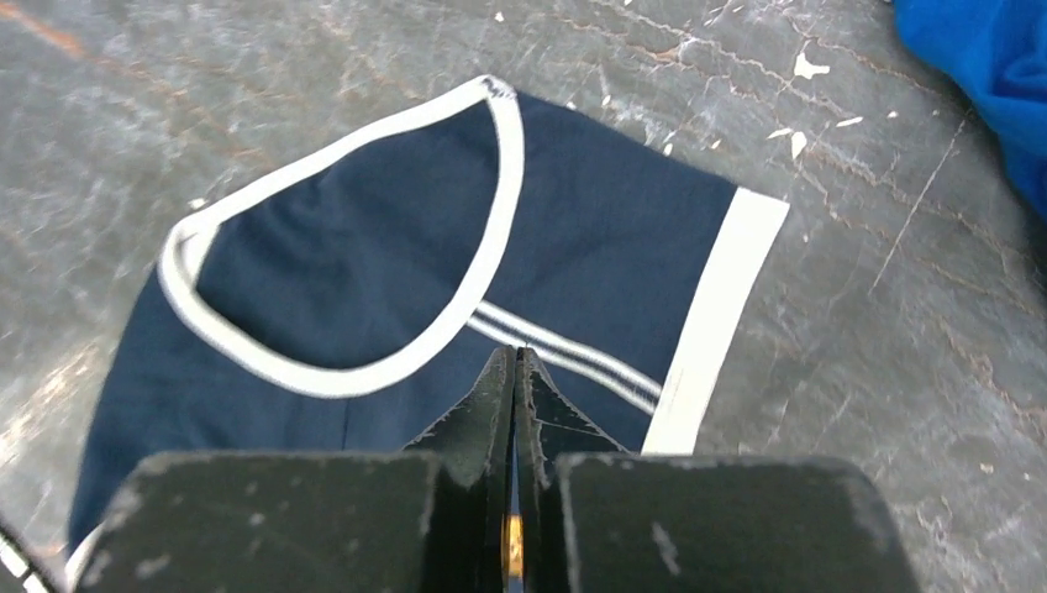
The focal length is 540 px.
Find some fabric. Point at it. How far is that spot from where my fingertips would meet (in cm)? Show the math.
Where the fingertips would meet: pixel (515, 358), depth ≈ 15.0 cm
Fabric: pixel (485, 227), depth ≈ 18.9 cm
Ahead = object depth - fingertip depth = 18.9 - 15.0 = 3.9 cm
Right of the fingertips ≈ -1.1 cm
Down from the fingertips ≈ -4.2 cm
Total distance = √(ahead² + right² + down²) = √(3.9² + (-1.1)² + (-4.2)²) = 5.8 cm
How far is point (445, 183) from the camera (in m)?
0.192
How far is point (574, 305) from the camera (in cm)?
18.6
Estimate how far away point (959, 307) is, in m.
0.172
